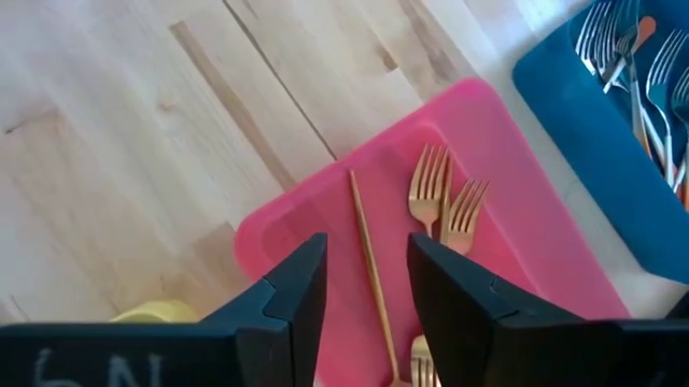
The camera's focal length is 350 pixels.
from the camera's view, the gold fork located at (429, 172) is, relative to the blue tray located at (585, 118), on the left.
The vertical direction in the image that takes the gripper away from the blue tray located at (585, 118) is down.
